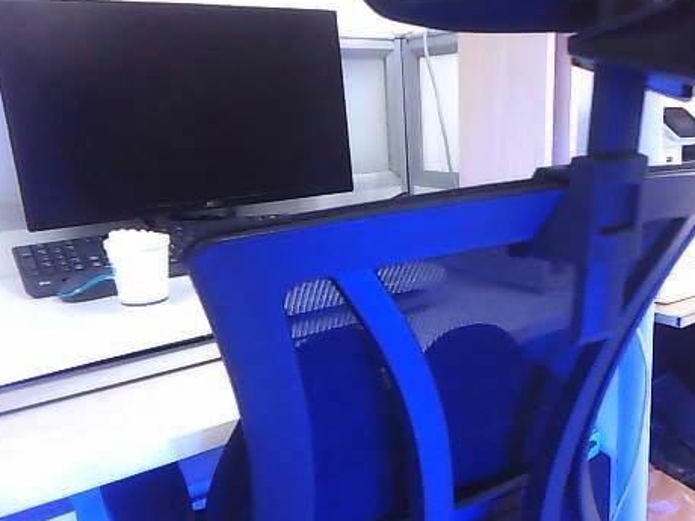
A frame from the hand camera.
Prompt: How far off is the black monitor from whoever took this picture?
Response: Close to 102.5 cm.

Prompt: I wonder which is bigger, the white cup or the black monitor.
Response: That would be the black monitor.

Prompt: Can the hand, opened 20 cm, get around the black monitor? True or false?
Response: false

